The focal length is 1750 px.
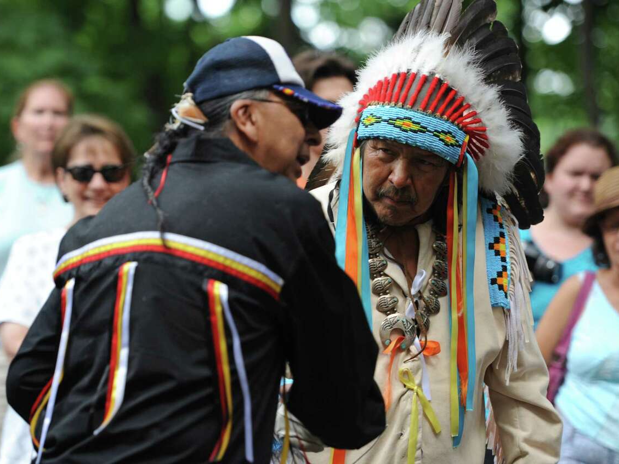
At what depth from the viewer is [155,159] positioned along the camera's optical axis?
416cm

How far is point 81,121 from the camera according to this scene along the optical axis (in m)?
8.18

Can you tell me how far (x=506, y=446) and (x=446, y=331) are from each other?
0.47m

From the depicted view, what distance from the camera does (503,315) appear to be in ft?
19.2

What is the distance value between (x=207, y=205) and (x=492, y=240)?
229 cm

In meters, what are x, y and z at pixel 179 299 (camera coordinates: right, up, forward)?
(-0.28, -0.15, 3.75)

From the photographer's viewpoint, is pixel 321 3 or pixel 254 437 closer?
pixel 254 437

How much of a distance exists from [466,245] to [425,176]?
0.89ft

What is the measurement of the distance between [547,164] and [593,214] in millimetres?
1771

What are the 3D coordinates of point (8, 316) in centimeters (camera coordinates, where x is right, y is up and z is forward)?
(-125, -35, 725)

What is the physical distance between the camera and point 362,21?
31.7m

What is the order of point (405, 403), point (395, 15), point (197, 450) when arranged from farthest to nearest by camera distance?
point (395, 15) > point (405, 403) > point (197, 450)

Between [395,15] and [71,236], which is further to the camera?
[395,15]

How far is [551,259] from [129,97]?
1307 centimetres

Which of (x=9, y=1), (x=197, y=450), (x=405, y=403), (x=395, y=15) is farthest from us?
(x=395, y=15)

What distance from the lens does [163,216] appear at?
12.5 feet

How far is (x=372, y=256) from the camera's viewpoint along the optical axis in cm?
584

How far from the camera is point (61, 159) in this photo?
7999 mm

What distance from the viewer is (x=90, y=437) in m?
3.75

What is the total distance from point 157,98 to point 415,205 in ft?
73.6

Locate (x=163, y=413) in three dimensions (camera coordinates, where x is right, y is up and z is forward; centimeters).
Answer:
(-31, -38, 369)

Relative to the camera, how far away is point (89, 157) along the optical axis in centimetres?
795
